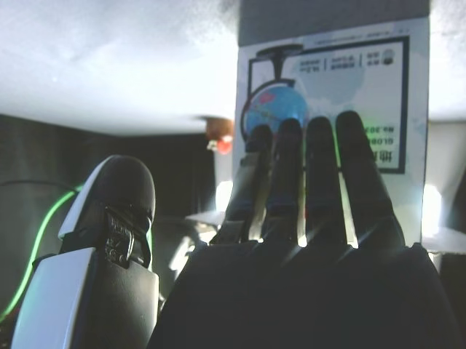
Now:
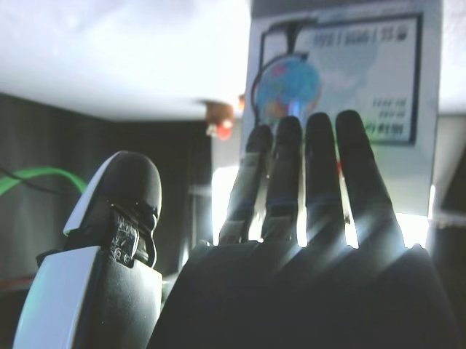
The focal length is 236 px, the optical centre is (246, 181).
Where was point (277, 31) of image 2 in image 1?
[263, 58]
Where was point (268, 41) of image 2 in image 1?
[255, 68]
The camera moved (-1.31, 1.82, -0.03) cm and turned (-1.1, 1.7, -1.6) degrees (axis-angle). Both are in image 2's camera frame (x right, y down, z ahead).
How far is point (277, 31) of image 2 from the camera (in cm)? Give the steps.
Same point in image 1: (263, 58)
Lens distortion: small
Without the rotation = (263, 58) rotated by (1.1, -1.7, 1.6) degrees = (260, 53)
Shift in y = 53 - 31 = 22 px
Pixels from centre = 53 - 181 = -128 px
Depth = (focal length * move down - pixels from centre * move ahead) / shift = (236 * 1.82 - (-128) * (-0.03)) / 22 = (429.52 - 3.84) / 22 = 425.68 / 22 = 19.3 cm
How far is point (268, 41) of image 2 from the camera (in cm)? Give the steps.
Same point in image 1: (255, 68)
Lens distortion: small
Without the rotation = (255, 68) rotated by (1.1, -1.7, 1.6) degrees = (251, 63)
Shift in y = 63 - 41 = 22 px
Pixels from centre = 63 - 181 = -118 px
Depth = (focal length * move down - pixels from centre * move ahead) / shift = (236 * 1.82 - (-118) * (-0.03)) / 22 = (429.52 - 3.54) / 22 = 425.98 / 22 = 19.4 cm
